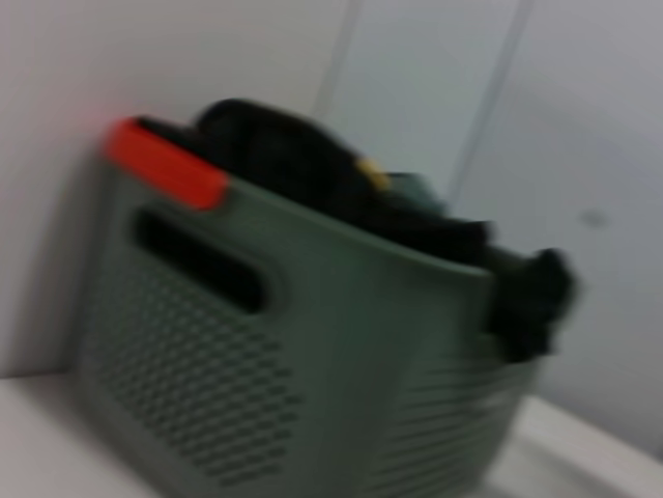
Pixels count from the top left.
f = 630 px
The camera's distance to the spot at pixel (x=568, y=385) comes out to 0.879 m.
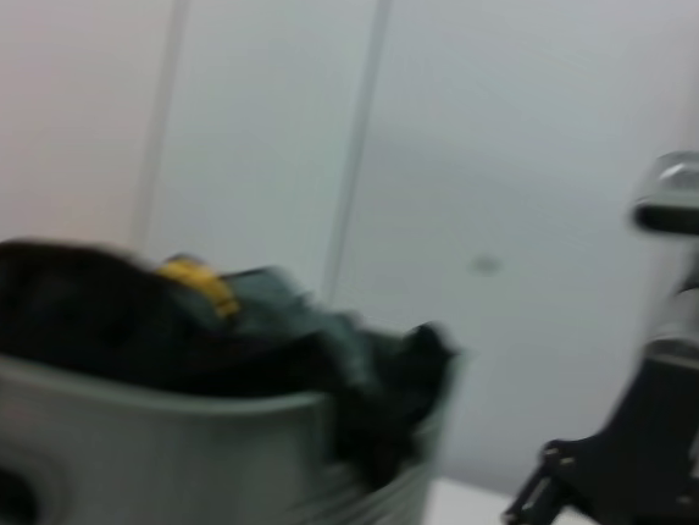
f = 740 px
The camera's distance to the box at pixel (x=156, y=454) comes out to 0.288 m.
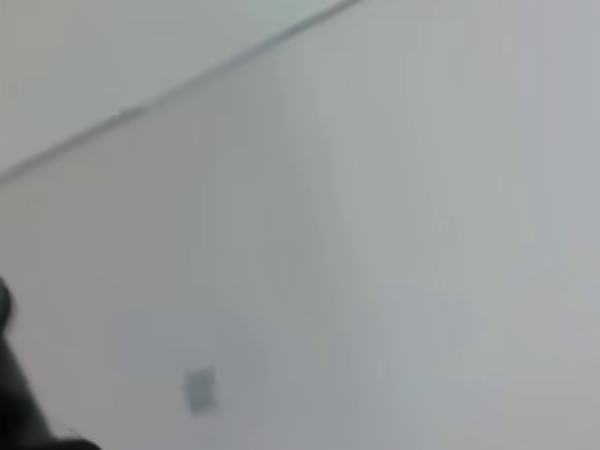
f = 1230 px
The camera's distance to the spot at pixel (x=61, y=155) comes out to 0.794 m.
